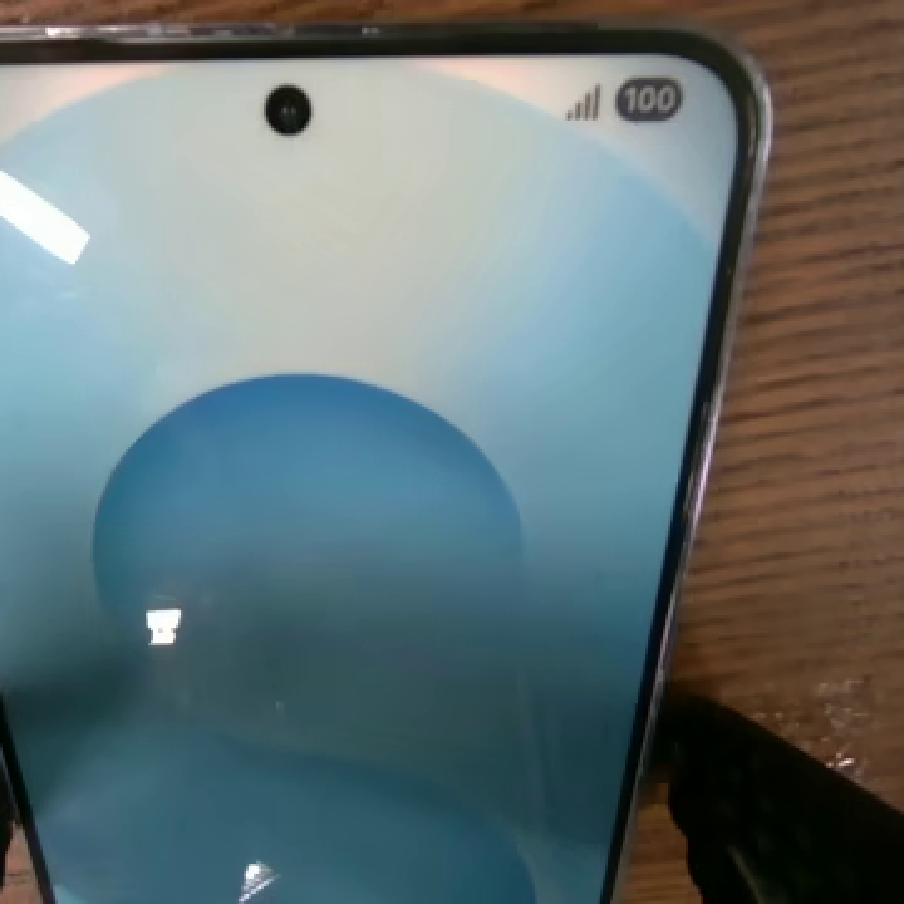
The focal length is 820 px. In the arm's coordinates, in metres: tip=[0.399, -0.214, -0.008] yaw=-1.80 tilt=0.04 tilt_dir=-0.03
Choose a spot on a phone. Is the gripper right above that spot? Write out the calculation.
Phone: pixel (302, 272)
Going straight down, the gripper lands at: (349, 742)
Gap right in the picture ≈ -0.005 m
Gap up in the picture ≈ 0.055 m
Picture right, in the arm's axes = (cos(yaw), sin(yaw)) = (cos(-1.80), sin(-1.80)) = (-0.227, -0.974)
Picture up, in the arm's axes = (-sin(yaw), cos(yaw)) = (0.974, -0.227)
Move = gap right × picture right + gap up × picture up = -0.005 × (-0.227, -0.974) + 0.055 × (0.974, -0.227) = (0.055, -0.008) m
Goal = tip + move = (0.399, -0.214) + (0.055, -0.008) = (0.454, -0.222) m
Length of the move = √(0.055² + (-0.008)²) = 0.056 m
Lined up (within 0.02 m)? 0.056 ≥ 0.02, so no
